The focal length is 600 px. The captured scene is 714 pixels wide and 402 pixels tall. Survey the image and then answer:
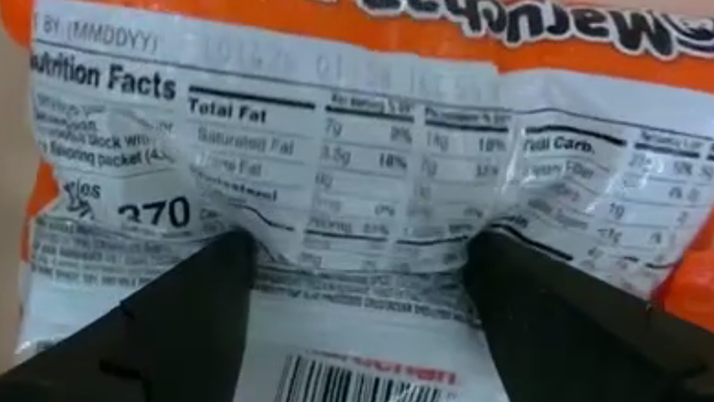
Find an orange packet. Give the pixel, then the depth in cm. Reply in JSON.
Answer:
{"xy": [395, 169], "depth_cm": 9.2}

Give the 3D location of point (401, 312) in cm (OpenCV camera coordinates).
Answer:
(0.7, 1.9, 10.5)

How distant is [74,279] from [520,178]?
0.243 ft

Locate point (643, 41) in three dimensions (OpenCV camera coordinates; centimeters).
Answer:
(4.3, -2.4, 9.2)

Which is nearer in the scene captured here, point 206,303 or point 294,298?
point 206,303

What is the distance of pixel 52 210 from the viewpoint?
9.4 cm

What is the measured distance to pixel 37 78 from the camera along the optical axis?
3.24 inches

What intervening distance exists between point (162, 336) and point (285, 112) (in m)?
0.04

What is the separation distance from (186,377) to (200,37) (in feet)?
0.15

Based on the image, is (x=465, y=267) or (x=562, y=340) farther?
(x=465, y=267)

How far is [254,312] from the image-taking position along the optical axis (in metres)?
0.10

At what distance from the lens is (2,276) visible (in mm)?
120

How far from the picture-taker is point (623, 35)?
0.09 m

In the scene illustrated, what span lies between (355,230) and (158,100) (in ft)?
0.12

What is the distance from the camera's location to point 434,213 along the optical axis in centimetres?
9.7

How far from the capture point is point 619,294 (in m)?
0.08

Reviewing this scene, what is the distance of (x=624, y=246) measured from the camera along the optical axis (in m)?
0.10

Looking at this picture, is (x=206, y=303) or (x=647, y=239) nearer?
(x=206, y=303)
